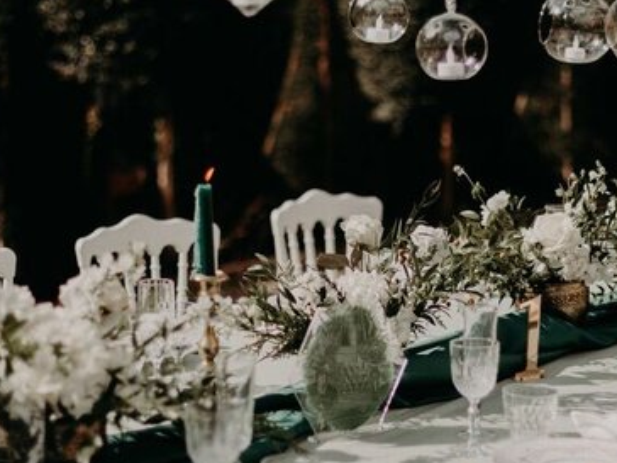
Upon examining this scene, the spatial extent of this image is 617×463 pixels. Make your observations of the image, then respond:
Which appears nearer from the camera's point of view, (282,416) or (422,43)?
(282,416)

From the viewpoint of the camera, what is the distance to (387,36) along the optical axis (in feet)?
10.8

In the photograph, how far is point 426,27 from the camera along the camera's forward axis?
10.8 ft

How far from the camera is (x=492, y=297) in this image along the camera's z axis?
319cm

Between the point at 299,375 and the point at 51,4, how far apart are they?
154 inches

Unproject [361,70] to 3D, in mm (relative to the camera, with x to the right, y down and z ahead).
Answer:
(295, -886, 7669)

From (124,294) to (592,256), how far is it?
1.40 meters

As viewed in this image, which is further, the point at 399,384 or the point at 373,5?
the point at 373,5

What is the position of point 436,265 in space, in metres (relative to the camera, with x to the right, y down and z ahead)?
(0.27, 0.07, 2.93)

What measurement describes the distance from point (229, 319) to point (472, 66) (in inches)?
35.0

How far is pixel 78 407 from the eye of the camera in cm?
211

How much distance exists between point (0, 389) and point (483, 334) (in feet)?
3.02

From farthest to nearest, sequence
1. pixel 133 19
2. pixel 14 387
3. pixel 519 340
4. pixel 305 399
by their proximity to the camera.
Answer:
pixel 133 19 → pixel 519 340 → pixel 305 399 → pixel 14 387

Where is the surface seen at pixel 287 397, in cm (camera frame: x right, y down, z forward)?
(-4, 32, 269)

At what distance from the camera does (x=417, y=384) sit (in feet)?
9.13

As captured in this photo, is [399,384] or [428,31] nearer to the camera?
[399,384]

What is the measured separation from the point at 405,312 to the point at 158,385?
0.76 m

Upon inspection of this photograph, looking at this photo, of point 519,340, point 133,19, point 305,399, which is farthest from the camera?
point 133,19

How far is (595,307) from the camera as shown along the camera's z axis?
11.1 feet

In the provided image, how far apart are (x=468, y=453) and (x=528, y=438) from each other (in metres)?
0.12

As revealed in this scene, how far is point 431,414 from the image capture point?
269cm

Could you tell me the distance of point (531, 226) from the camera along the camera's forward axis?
326 centimetres

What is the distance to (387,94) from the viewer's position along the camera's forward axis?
7641mm
